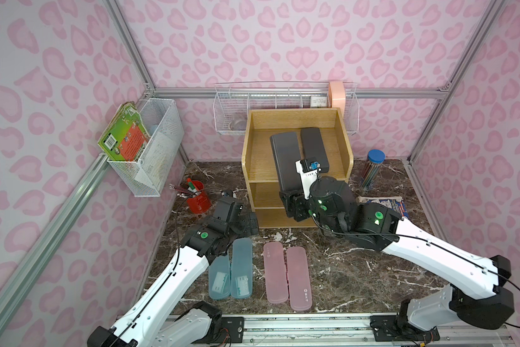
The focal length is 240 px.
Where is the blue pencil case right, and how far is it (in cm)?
(242, 248), 91.4 cm
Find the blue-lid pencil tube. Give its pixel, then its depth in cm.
(376, 157), 96.4 cm
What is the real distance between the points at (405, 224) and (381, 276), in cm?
50.7
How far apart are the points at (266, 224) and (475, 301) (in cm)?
69.1
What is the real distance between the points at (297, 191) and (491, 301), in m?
0.394
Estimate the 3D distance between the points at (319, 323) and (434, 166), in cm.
86.2
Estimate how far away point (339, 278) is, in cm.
85.8
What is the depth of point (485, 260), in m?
0.421
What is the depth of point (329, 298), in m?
0.811
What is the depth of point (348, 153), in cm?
69.3
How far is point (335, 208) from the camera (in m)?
0.446
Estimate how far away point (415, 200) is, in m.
1.073
